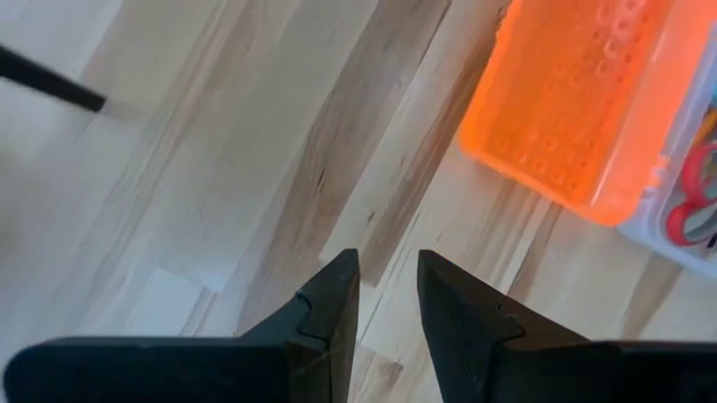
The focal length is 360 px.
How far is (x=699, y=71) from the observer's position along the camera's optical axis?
236 mm

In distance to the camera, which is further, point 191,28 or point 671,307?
point 671,307

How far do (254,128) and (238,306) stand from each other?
115 millimetres

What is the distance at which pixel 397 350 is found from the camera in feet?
0.817

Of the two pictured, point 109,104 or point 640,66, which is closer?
point 109,104

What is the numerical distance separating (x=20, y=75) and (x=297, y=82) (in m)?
0.134

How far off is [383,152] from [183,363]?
21.7 centimetres

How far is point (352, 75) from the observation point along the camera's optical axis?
0.238 meters

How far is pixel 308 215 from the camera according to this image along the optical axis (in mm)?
237

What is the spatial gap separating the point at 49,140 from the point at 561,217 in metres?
0.338

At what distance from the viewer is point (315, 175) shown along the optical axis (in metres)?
0.237

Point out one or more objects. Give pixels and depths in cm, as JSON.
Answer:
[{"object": "orange lid", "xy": [583, 102], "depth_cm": 25.9}]

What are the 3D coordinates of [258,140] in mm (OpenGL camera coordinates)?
(-66, 41, -231)

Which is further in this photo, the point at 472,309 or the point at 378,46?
the point at 378,46

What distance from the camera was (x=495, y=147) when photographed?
0.251m

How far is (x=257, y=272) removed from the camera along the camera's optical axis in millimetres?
233

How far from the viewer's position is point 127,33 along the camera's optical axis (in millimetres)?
218

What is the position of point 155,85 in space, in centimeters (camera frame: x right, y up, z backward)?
(-12.7, 7.4, -22.1)
